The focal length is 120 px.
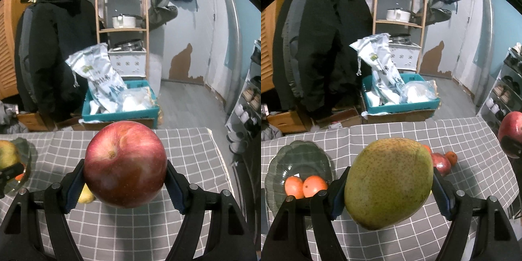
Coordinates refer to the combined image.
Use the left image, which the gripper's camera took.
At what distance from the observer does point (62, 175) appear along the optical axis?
30.8cm

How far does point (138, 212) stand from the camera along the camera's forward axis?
0.840ft

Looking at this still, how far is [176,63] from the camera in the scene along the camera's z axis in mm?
1349

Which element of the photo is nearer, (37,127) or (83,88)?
(83,88)

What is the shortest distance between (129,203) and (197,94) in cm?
158.4

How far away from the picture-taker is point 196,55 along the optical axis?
1226 mm

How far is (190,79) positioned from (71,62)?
1.588m

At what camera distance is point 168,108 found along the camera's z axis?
1.132m

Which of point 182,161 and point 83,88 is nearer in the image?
point 182,161

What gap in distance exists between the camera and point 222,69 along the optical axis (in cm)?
111.0

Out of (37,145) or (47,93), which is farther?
(47,93)

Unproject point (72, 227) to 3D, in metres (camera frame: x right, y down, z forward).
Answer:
(-0.139, 0.240, 0.208)

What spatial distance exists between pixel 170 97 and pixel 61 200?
1.365m

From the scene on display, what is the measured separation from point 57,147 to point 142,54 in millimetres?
629

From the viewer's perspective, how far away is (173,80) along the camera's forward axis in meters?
1.531

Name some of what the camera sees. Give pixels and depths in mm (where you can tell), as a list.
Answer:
- floor (186,104): 1183 mm
- shoe rack (260,80)
- white pot (124,21)
- dark coat (50,50): 403 mm
- walls (188,30)

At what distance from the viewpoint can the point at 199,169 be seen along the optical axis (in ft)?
1.029

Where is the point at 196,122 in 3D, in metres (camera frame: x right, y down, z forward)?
(0.598, -0.076, 1.005)
